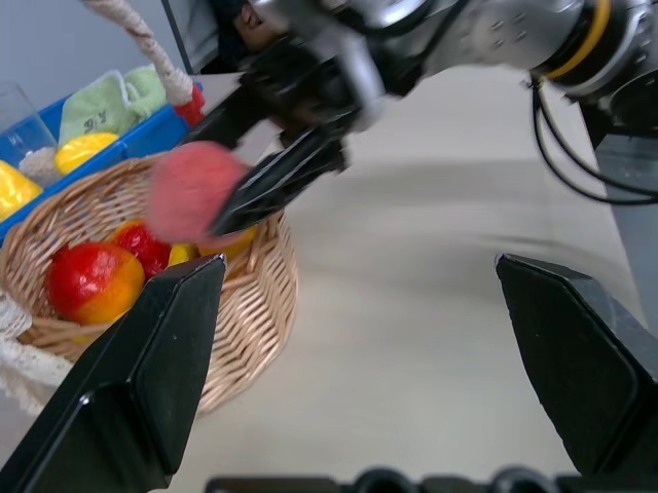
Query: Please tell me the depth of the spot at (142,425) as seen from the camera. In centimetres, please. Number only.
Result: 6.2
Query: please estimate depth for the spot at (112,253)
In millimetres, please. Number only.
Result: 312
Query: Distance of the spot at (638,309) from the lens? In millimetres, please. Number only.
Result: 283
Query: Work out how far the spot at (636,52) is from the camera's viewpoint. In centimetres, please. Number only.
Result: 24.0
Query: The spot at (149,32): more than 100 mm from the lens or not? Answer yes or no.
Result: yes
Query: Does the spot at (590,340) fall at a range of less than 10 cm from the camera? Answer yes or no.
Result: yes
